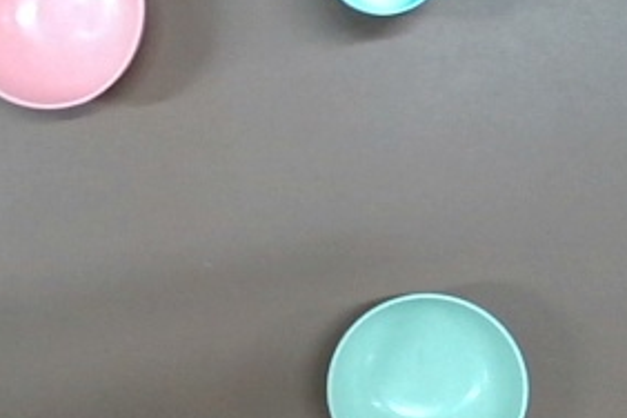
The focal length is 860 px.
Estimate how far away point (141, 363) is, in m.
0.65
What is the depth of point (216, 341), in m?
0.65
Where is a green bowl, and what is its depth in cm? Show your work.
Location: (430, 387)
Edge pixels: (327, 389), (528, 389)
Apparent size = 528 - 327 = 201 px
Physical size ≈ 14.0 cm
Depth = focal length × physical size / apparent size = 860 × 14.0 / 201 = 59.9 cm
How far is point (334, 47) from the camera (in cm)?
60.0
